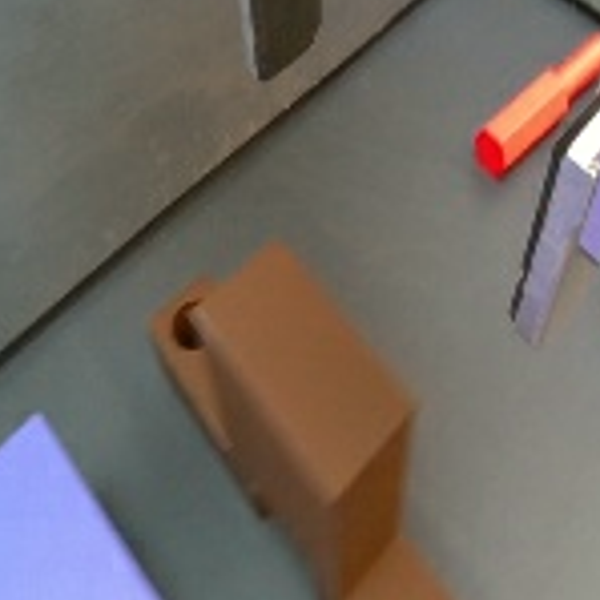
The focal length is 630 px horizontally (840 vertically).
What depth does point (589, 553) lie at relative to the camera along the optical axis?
0.242 m

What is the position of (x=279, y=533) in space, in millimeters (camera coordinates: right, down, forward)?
(-8, 70, 257)

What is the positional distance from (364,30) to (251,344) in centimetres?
24.6

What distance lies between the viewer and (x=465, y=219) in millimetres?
321

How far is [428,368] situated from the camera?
28.4 centimetres

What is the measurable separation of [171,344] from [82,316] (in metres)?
0.070

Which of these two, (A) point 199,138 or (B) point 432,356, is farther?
(A) point 199,138

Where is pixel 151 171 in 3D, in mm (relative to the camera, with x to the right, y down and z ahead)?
(-74, -48, 322)

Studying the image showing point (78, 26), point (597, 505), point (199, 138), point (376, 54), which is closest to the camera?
point (597, 505)

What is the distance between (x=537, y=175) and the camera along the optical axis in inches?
13.04

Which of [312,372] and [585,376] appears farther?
[585,376]

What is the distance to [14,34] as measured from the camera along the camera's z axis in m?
0.290

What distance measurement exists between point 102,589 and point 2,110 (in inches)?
6.84

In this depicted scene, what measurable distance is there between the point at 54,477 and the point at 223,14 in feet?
0.658

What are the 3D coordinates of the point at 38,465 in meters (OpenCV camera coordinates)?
(-0.086, 0.041, 0.217)

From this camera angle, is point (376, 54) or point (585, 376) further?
point (376, 54)

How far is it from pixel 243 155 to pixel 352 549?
0.204 meters

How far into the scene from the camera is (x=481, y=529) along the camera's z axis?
0.250 m

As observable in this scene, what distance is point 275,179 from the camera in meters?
0.342

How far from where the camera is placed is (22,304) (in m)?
0.298

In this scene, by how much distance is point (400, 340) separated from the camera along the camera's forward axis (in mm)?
292

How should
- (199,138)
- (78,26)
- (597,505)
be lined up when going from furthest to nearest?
(199,138) → (78,26) → (597,505)

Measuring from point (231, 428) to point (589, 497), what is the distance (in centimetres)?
15.0
